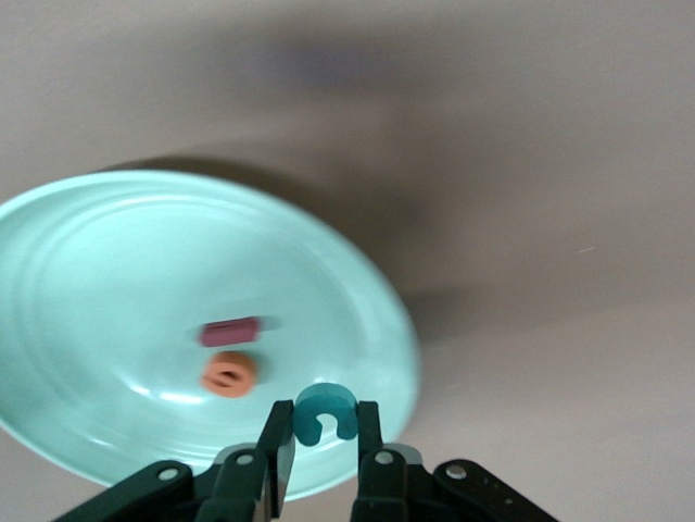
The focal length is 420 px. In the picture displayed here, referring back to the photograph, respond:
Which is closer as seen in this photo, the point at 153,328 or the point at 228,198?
the point at 228,198

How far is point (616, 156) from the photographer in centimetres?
16.0

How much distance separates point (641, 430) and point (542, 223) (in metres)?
0.165

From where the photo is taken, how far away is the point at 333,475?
22.5cm

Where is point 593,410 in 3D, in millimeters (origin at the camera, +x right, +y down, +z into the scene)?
(138, 82, 238)

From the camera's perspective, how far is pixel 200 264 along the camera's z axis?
0.175 metres

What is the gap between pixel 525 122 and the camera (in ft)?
0.502

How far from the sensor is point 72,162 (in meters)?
0.157

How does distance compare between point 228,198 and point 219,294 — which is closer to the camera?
point 228,198

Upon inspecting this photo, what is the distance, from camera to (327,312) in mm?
187

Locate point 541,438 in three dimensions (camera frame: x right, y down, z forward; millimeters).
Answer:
(114, 103, 250)

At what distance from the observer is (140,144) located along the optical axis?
154 millimetres

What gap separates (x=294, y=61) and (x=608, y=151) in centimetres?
12.1

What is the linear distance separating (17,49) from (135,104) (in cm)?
3.8

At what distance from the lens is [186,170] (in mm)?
160

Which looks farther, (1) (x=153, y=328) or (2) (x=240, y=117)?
(1) (x=153, y=328)

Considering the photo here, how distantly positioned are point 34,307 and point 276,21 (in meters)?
0.156
